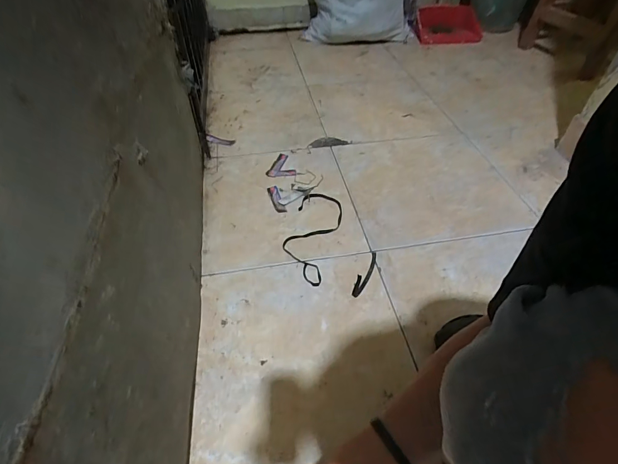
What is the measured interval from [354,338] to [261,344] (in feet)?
0.508

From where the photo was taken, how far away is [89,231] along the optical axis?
0.925 feet

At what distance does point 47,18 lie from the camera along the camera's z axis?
0.263 meters

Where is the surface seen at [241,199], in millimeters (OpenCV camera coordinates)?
(-162, -78, 861)

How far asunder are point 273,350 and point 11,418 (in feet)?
1.415

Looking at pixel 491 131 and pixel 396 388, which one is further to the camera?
pixel 491 131

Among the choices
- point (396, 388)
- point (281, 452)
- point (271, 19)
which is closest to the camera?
point (281, 452)

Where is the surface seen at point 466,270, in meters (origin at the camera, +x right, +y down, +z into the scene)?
(0.309, 0.076, 0.702)

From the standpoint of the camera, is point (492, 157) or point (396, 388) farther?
point (492, 157)

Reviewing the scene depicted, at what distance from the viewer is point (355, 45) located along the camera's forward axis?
162.2 centimetres

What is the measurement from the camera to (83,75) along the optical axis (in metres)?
0.312

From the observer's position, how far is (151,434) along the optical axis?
35.1cm

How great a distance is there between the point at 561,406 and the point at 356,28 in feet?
5.904

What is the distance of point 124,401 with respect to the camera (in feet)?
0.978

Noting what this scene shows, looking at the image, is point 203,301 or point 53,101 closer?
point 53,101

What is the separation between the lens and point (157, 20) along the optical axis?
0.563 m

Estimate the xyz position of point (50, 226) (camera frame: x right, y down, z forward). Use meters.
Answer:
(-0.165, -0.003, 0.231)

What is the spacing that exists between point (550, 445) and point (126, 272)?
332 mm

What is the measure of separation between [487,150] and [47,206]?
1.061 meters

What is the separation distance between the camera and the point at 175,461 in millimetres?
401

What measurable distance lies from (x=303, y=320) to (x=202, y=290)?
20.1 cm

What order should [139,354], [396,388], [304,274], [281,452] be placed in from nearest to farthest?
1. [139,354]
2. [281,452]
3. [396,388]
4. [304,274]

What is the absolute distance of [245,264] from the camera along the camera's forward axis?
0.718m
